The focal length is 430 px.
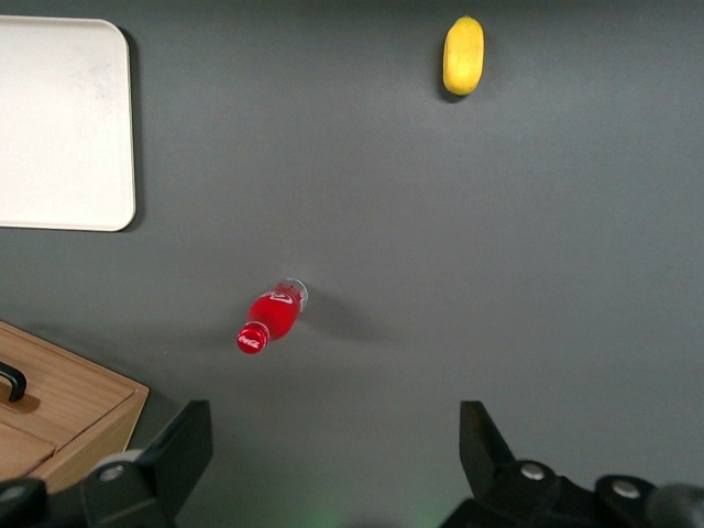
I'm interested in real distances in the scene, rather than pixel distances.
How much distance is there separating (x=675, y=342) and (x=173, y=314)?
72.0 centimetres

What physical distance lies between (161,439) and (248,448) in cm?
58.0

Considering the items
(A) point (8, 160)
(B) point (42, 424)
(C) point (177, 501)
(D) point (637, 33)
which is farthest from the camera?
(A) point (8, 160)

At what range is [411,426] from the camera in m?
0.62

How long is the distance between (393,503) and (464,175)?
0.50 m

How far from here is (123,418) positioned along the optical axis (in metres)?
0.56

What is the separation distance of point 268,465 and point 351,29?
0.63 meters

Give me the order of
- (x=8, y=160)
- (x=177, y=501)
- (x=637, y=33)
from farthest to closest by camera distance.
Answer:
(x=8, y=160)
(x=637, y=33)
(x=177, y=501)

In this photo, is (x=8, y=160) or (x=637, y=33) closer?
(x=637, y=33)

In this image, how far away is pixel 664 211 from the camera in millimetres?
568

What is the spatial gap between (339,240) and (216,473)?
0.41 metres

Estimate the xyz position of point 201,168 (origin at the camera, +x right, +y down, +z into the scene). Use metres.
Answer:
(-0.211, -0.130, 0.575)

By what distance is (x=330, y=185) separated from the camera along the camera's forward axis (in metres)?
0.57

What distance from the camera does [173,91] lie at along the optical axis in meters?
0.56

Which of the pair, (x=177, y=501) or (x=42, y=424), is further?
(x=42, y=424)

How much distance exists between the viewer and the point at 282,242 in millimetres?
587

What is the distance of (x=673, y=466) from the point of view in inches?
24.68

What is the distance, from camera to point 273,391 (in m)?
0.62

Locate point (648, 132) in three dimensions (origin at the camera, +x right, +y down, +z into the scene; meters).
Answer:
(0.383, -0.174, 0.552)

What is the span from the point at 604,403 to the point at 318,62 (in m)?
0.62

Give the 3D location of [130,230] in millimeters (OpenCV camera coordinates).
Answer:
(-317, -48, 590)

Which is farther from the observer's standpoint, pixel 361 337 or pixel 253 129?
pixel 361 337

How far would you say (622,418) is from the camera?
2.022 ft
